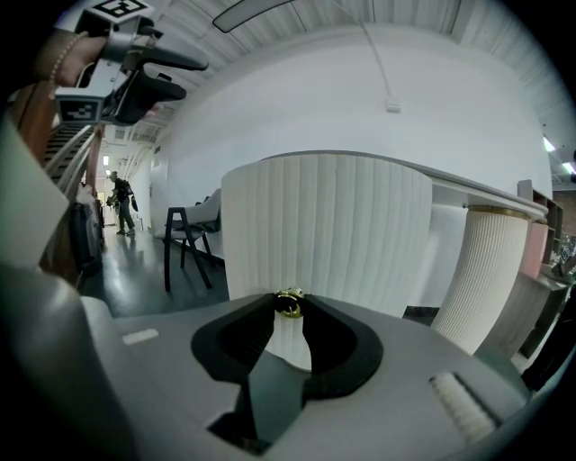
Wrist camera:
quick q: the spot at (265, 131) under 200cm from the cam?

yes

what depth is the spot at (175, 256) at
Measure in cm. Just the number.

133.0

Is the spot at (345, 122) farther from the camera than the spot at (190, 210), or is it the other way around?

spot at (190, 210)

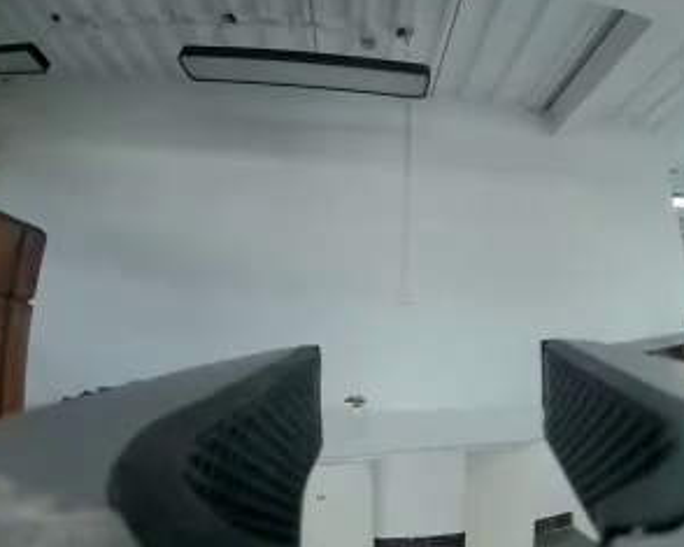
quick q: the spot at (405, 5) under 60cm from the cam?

no

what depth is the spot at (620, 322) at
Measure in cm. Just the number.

166.2

